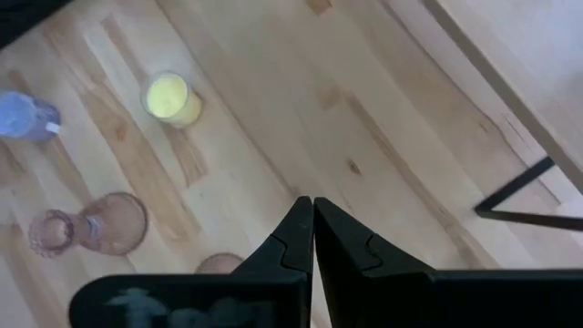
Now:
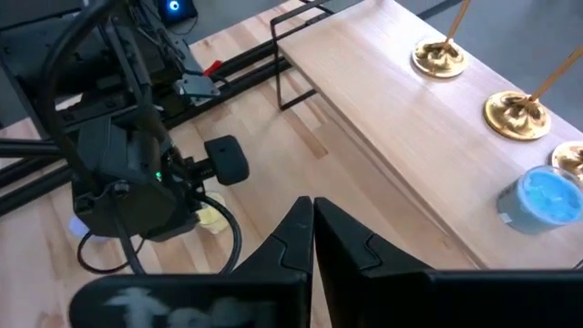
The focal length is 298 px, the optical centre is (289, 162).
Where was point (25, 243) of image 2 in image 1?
out of view
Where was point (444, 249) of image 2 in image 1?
[481, 135]
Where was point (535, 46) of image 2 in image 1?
out of view
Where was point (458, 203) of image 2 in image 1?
[549, 68]
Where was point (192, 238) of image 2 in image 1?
[155, 131]
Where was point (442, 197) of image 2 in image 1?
[522, 58]
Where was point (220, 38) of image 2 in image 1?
out of view
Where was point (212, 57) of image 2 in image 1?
out of view
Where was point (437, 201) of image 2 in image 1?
[512, 66]
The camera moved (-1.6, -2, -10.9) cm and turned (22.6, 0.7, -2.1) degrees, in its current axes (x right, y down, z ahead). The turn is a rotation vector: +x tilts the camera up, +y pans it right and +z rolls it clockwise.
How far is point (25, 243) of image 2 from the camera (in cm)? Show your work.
Match in image 1: out of view, so can't triangulate
Depth: about 44.2 cm
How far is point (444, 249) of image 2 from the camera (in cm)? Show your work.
Match in image 1: (481, 135)
Lens distortion: small
Corrected for the turn = (481, 135) rotated by (-22.6, -0.7, 2.1) degrees = (484, 263)
Parallax in x = 484 - 444 = 40 px
Pixels from centre = 484 - 289 = 195 px
Depth = (focal length * move right - pixels from centre * move ahead) / parallax = (298 * (-1.6) - 195 * (-10.9)) / 40 = (-476.8 - (-2125.5)) / 40 = 1648.7 / 40 = 41.2 cm
